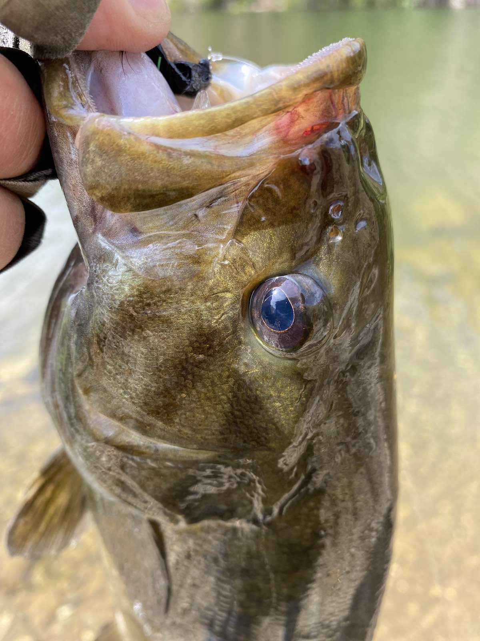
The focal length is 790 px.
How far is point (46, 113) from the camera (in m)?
0.15
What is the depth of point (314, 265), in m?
0.15
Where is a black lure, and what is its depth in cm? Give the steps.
Pixel: (182, 73)
Edges: (146, 53), (207, 86)
Apparent span = √((207 - 146)² + (86 - 53)²) = 69 px
Real span ≈ 1.5 cm
Distance from the camera = focal length · real span / apparent span = 790 · 1.5 / 69 = 17.2 cm
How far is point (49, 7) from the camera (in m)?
0.13
